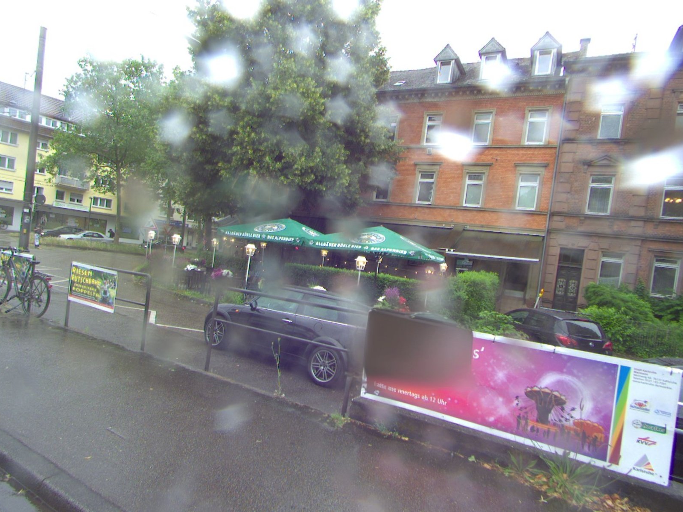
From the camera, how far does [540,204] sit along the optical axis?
23.1 meters

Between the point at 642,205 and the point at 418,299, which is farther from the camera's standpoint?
the point at 642,205

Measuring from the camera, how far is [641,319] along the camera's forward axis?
51.1ft

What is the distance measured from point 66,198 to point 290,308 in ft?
179

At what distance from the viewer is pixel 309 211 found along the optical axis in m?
26.0

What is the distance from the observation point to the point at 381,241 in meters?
14.0

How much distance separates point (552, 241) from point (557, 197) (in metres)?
2.20

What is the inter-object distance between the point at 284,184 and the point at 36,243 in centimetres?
2015

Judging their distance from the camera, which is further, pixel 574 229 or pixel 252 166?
pixel 574 229

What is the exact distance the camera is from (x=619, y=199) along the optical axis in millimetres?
21581

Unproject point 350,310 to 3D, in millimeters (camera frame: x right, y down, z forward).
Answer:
(139, 861, 6830)

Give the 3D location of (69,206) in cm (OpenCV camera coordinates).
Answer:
(-3353, -588, 5012)

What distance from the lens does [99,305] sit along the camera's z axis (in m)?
6.18

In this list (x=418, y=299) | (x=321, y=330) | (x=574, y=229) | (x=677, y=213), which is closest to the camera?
(x=321, y=330)

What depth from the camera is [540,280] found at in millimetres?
22793

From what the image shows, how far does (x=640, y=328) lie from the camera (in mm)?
15666

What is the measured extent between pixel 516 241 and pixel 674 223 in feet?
22.1

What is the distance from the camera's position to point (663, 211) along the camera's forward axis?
69.0 feet

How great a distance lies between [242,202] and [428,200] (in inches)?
661

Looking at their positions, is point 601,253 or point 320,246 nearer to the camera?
point 320,246

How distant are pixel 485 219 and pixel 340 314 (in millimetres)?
18396

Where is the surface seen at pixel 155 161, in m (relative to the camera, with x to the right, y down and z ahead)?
(-11.23, -5.50, 24.95)

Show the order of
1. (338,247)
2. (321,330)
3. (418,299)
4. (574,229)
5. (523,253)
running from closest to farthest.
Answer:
(321,330), (338,247), (418,299), (523,253), (574,229)
